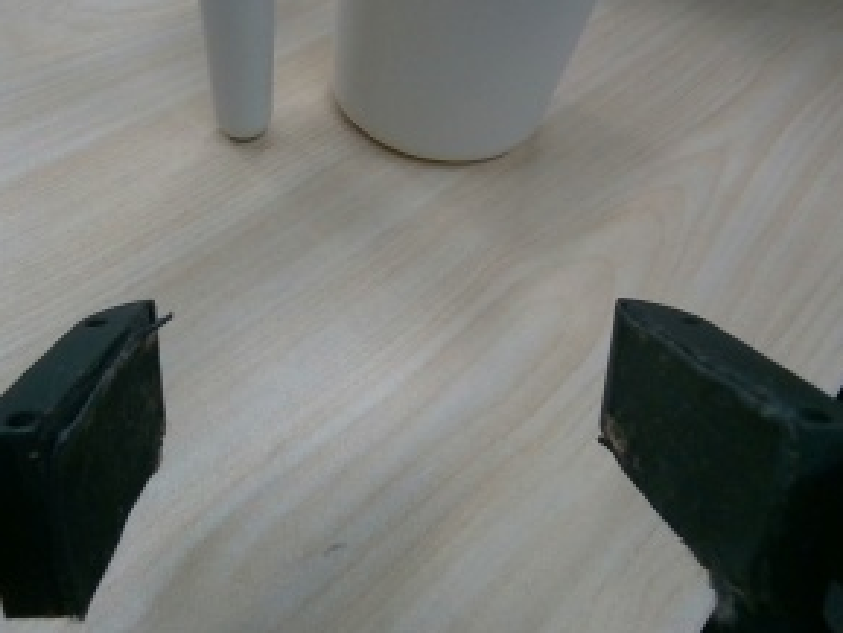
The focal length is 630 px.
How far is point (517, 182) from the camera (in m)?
0.195
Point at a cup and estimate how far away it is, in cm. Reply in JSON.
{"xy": [471, 45], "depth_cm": 16.1}
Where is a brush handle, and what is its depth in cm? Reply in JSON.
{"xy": [237, 30], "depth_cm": 15.9}
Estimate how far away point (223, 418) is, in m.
0.135
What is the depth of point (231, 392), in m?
0.139
